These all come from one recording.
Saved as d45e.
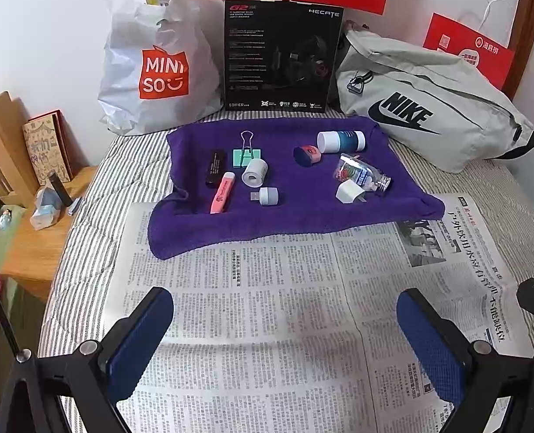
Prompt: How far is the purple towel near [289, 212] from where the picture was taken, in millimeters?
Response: 309

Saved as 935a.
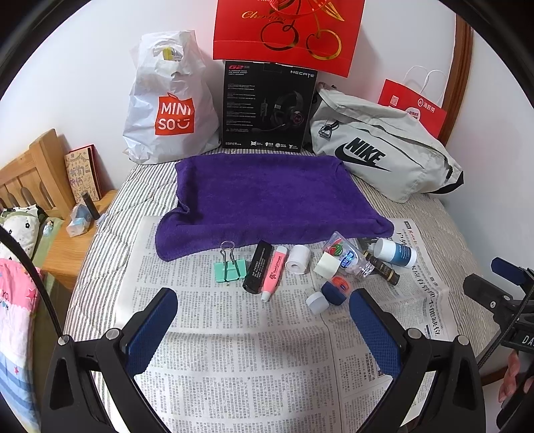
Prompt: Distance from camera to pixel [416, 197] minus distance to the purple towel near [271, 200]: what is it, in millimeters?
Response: 99

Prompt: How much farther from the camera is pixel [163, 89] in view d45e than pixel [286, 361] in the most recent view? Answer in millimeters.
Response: 196

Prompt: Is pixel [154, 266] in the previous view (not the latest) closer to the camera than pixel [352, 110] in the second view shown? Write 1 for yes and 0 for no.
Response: 1

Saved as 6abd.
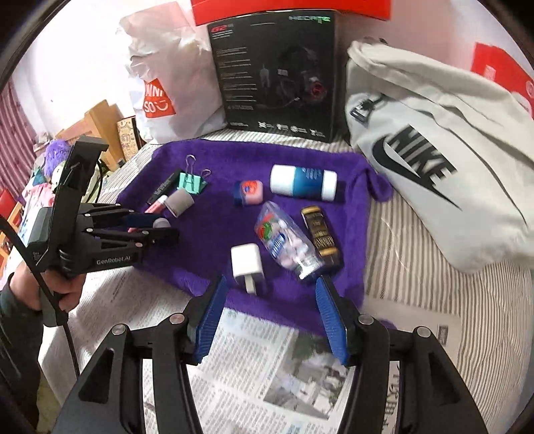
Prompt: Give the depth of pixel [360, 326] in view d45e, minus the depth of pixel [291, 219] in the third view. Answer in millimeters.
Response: 52

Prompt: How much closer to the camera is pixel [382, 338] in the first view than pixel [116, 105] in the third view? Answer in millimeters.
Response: 334

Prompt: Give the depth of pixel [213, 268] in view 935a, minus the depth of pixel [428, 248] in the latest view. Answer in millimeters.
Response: 77

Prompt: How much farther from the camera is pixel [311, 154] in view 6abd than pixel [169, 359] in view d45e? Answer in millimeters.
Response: 35

